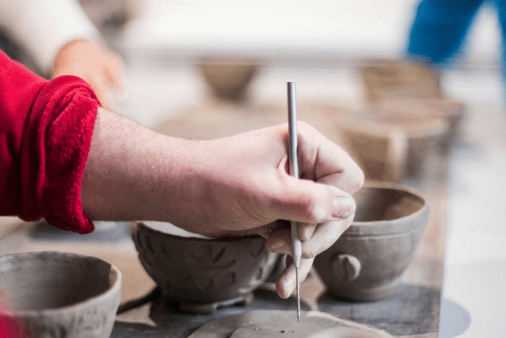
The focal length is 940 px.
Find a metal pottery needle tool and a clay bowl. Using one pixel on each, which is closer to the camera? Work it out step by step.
Metal pottery needle tool: pixel (296, 176), depth ~ 59.1 cm
Clay bowl: pixel (57, 309), depth ~ 51.7 cm
Depths: 51.7 < 59.1
Closer to the camera: clay bowl
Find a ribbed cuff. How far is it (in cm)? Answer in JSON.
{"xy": [57, 154], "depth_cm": 59.9}
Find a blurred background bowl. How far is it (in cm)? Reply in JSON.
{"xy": [392, 141], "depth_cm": 90.6}
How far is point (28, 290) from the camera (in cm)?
58.5
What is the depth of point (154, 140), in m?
0.620
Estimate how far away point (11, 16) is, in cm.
101.7
